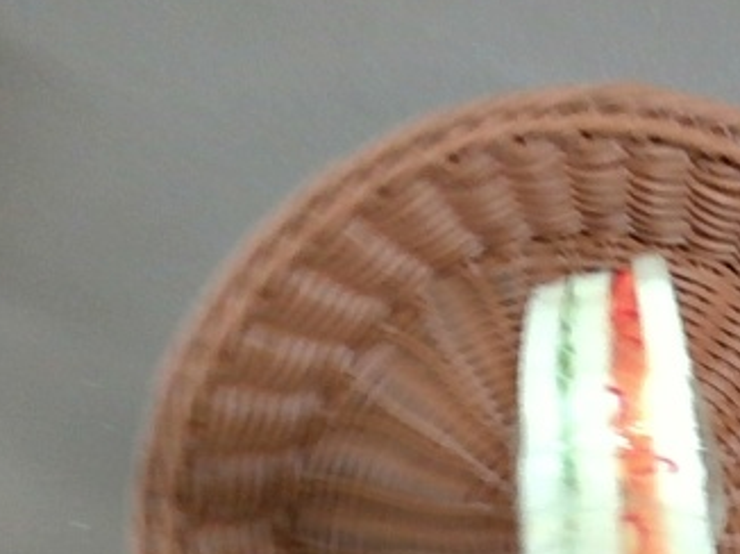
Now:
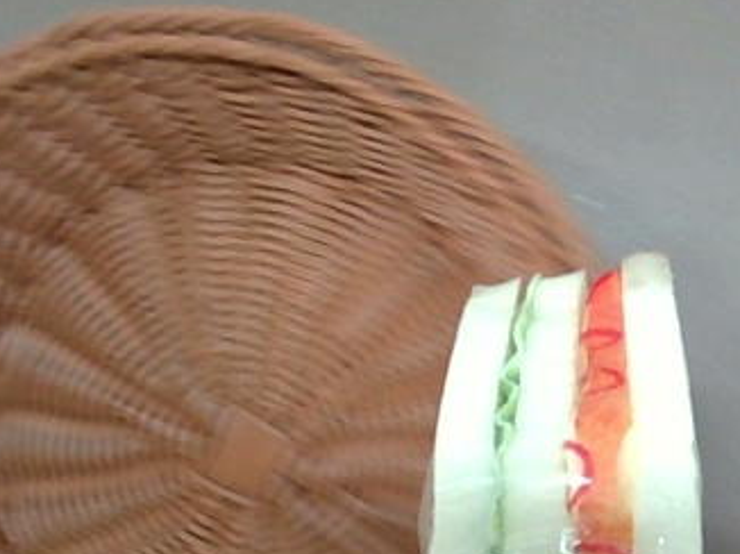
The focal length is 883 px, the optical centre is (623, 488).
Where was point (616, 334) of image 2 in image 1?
moved
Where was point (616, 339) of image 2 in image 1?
moved
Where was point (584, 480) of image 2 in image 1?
moved
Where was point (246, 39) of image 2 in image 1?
out of view
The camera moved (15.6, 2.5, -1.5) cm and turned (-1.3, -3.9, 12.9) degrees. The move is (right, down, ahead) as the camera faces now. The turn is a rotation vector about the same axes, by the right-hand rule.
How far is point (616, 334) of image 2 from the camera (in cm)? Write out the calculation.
Same point in image 1: it moved, so can't triangulate
Depth ~ 16.3 cm
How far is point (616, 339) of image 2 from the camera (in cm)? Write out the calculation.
Same point in image 1: it moved, so can't triangulate
Depth ~ 16.3 cm
